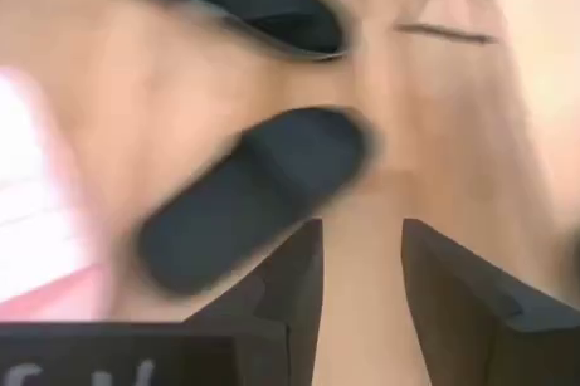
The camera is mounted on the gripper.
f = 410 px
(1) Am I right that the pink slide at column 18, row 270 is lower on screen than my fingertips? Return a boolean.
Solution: True
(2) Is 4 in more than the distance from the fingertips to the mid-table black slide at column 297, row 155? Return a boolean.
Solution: False
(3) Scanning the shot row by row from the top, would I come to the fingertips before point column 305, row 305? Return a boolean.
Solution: True
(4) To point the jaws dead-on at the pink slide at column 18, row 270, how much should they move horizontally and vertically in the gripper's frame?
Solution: 8.3 in left, 4.0 in down
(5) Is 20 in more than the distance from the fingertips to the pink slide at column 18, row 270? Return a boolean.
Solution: True
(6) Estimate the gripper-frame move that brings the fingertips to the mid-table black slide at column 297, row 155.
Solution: 1.5 in left, 2.3 in down, 8.9 in forward
